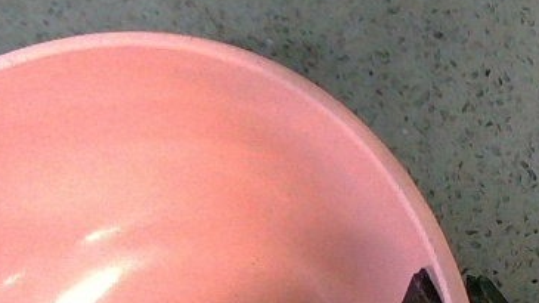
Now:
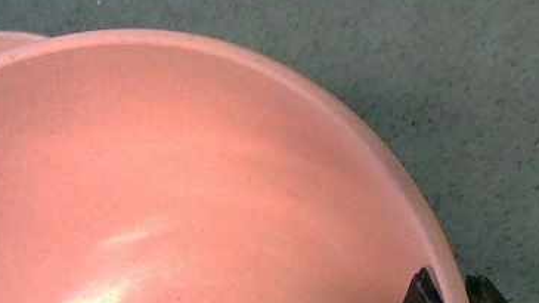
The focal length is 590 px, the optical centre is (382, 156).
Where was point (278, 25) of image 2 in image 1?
out of view
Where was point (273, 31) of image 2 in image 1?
out of view
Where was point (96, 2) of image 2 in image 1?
out of view
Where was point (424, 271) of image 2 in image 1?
on the gripper
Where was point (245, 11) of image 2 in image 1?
out of view
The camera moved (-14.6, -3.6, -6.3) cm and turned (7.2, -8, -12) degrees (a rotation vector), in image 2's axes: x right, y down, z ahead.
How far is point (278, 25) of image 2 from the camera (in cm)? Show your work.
Same point in image 1: out of view, so can't triangulate
Estimated depth ≈ 34.1 cm
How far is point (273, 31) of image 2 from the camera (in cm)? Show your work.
Same point in image 1: out of view, so can't triangulate
Estimated depth ≈ 33.9 cm
